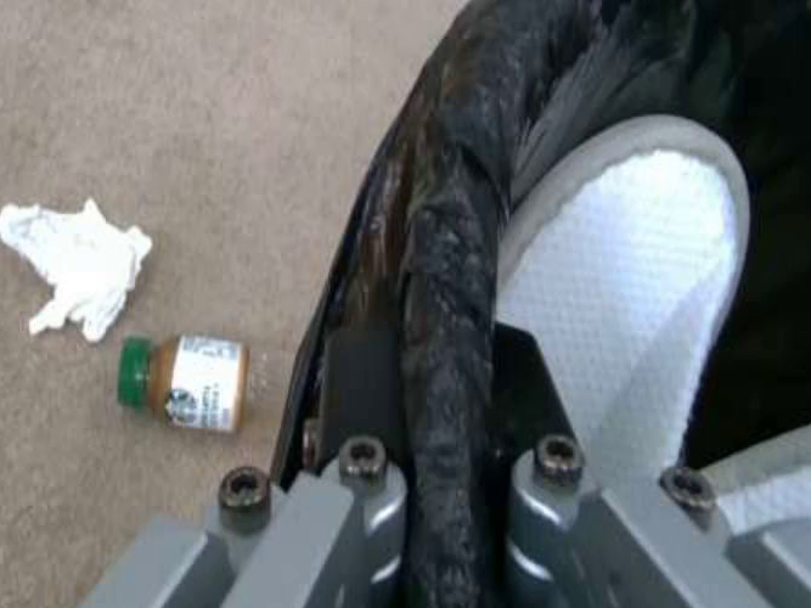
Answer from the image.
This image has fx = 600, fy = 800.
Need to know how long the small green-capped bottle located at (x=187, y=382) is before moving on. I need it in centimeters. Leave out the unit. 9.1
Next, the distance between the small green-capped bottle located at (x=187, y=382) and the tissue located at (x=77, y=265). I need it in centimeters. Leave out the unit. 13.0
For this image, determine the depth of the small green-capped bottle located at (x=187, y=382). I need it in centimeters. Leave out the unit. 43.2
